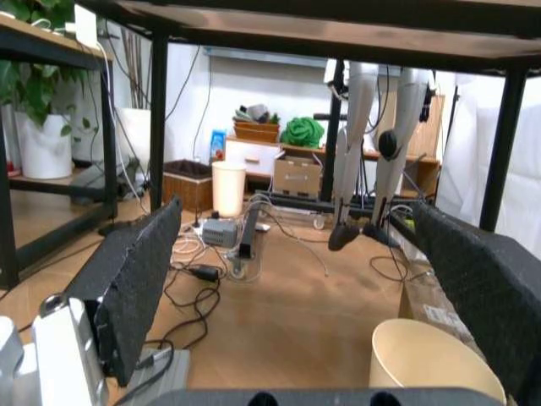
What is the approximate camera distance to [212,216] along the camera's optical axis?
5.927ft

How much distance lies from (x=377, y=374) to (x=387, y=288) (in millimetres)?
917

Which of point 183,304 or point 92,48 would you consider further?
point 92,48

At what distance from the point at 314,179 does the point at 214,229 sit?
0.927 m

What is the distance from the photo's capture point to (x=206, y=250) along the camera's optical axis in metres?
1.500

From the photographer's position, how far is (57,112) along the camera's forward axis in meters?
2.351

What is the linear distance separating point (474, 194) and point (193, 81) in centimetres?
242.7

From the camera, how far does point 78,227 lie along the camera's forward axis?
1.417m

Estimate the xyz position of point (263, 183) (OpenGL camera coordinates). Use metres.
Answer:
(-0.057, 0.148, -2.546)

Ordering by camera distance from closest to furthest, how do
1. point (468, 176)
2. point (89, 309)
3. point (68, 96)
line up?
point (89, 309) → point (468, 176) → point (68, 96)

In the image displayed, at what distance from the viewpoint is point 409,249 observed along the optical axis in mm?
1667

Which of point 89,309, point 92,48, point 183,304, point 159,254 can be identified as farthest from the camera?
point 92,48

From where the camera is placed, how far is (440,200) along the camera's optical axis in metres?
2.312

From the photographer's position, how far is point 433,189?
2.427 metres

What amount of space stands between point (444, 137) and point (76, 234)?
8.833ft

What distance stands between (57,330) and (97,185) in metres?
2.200

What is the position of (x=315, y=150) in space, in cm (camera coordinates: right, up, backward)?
(38.8, 34.6, -230.1)

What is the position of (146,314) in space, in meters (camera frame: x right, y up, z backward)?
(-0.042, -0.028, -0.093)

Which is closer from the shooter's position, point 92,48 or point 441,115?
point 92,48

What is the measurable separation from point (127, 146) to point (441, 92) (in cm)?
262.0

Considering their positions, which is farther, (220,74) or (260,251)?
(220,74)

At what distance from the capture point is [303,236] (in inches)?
71.63

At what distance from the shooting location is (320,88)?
8.272 ft
